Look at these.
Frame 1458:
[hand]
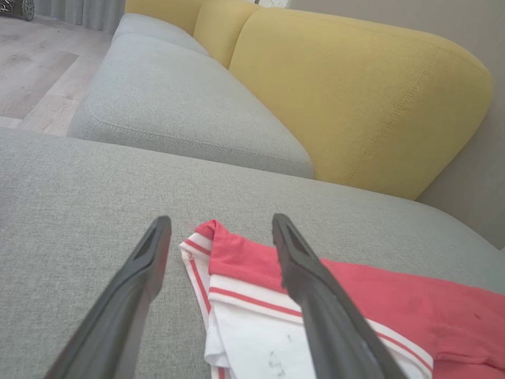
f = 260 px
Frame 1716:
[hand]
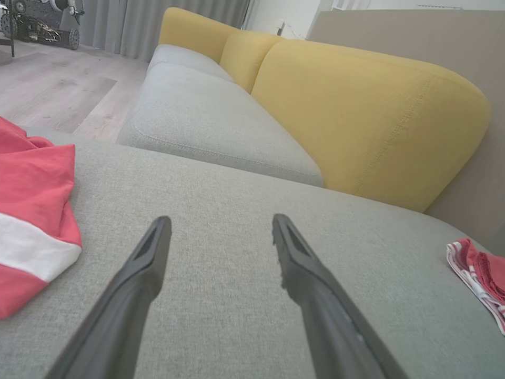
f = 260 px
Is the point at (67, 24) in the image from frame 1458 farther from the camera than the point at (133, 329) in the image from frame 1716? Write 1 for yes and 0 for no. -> 1
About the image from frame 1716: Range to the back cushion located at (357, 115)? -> 0.759 metres
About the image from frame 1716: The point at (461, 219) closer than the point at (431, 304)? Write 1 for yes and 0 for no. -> 0
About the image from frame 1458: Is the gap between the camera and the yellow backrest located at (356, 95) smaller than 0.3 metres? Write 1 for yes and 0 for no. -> 0
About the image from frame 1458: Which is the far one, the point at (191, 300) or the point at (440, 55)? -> The point at (440, 55)
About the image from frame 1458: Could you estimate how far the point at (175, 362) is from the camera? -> 0.138 metres
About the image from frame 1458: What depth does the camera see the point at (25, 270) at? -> 0.141 metres
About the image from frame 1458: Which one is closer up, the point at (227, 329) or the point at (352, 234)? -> The point at (227, 329)
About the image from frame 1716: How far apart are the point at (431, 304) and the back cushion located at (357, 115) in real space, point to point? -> 0.562 metres
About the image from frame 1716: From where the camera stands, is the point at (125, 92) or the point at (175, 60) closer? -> The point at (175, 60)
